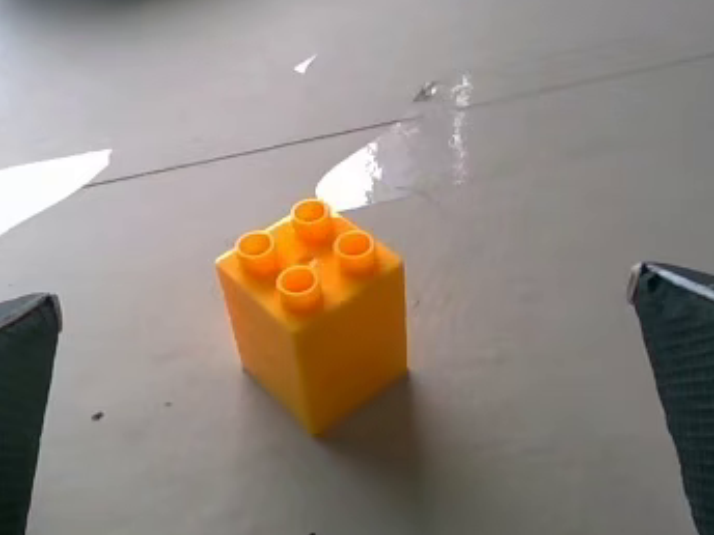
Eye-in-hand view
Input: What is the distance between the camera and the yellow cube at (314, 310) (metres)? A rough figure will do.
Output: 0.18m.
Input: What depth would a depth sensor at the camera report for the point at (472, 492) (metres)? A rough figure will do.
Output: 0.18m.
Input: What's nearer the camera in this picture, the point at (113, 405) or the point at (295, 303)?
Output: The point at (295, 303).
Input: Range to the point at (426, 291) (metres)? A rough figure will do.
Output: 0.23m.
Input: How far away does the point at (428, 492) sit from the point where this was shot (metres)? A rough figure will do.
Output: 0.18m.
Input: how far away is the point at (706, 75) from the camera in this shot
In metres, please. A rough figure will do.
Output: 0.30m.
